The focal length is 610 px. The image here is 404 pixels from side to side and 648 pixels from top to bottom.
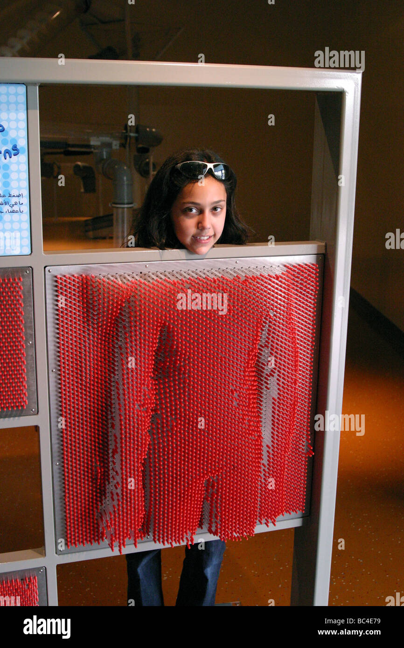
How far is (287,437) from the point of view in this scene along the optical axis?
1.43 m

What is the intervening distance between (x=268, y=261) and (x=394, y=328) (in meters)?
3.65

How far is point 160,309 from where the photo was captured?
127 cm

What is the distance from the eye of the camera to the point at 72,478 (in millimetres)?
1312

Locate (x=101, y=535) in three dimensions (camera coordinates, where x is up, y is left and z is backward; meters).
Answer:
(-0.47, 0.22, -1.35)

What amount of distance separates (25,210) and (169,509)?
2.35 feet

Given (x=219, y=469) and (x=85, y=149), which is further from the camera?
(x=85, y=149)

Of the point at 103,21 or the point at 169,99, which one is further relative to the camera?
the point at 169,99

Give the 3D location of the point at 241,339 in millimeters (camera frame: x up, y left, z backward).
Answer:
(-34, -87, -1346)

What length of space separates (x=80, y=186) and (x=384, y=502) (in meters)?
4.69

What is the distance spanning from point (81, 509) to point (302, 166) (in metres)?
6.03

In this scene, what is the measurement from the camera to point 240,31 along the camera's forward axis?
20.1ft

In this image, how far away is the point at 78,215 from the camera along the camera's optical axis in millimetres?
6281

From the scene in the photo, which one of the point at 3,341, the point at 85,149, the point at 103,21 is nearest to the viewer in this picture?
the point at 3,341

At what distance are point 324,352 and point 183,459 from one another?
0.42 meters

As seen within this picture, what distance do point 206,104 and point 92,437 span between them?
5.73 m

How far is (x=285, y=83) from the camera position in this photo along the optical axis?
1.25 m

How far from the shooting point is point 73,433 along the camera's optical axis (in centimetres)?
129

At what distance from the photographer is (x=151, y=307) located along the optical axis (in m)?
1.26

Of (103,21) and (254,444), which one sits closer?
(254,444)

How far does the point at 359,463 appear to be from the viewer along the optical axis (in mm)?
2963

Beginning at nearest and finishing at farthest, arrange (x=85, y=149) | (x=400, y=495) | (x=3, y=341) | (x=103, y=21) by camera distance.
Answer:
1. (x=3, y=341)
2. (x=400, y=495)
3. (x=103, y=21)
4. (x=85, y=149)

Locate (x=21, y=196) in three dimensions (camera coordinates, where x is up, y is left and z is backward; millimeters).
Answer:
(240, 342, -1149)
